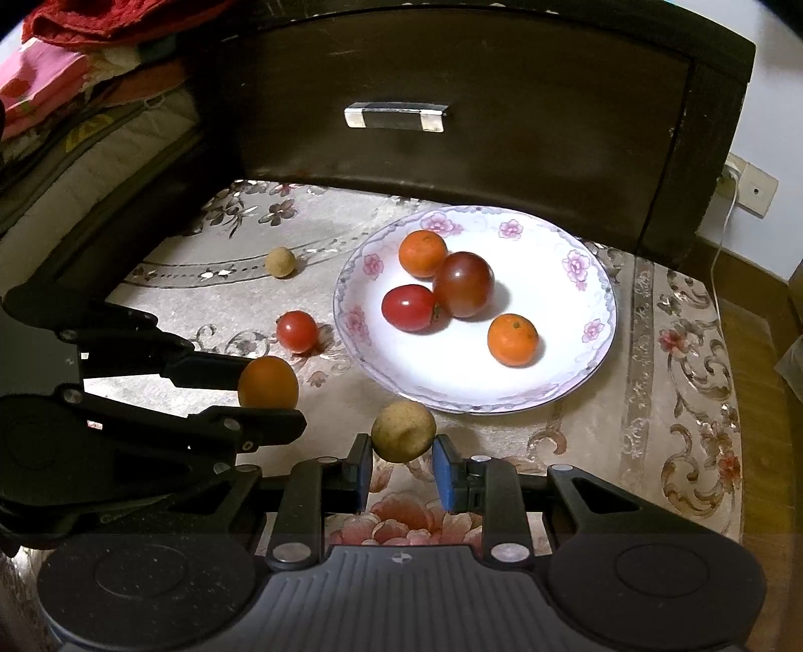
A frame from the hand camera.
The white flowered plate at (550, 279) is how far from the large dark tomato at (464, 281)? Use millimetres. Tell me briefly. Straight line: 77 millimeters.
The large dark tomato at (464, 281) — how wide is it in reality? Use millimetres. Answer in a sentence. My estimate is 37 millimeters.
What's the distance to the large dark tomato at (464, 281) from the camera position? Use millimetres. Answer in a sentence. The camera is 222 millimeters from the large dark tomato at (464, 281).
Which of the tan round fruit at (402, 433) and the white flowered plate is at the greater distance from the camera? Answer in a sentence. The white flowered plate is the more distant one.
